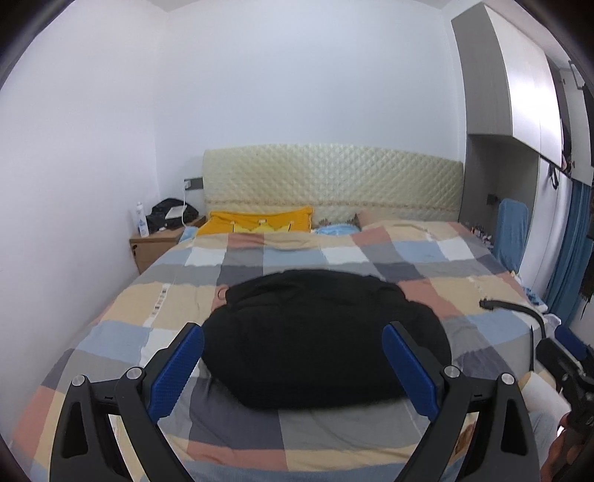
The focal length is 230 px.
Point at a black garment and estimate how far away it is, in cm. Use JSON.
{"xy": [319, 333], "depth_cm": 36.7}
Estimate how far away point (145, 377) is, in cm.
6.4
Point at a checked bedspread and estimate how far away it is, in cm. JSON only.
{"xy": [427, 256], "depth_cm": 97.1}
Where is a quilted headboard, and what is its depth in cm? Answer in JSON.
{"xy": [333, 182], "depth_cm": 132.2}
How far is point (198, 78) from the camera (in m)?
1.139
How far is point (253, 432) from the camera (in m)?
0.325
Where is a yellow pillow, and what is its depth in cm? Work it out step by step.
Location: (260, 223)
Edge pixels: (205, 222), (311, 219)
Size in pixels = sqrt((311 - 205)^2 + (222 - 219)^2) = 106 px
Real size: about 61.8 cm
Depth = focal length * real size / size in pixels = 230 * 61.8 / 106 = 134.1 cm
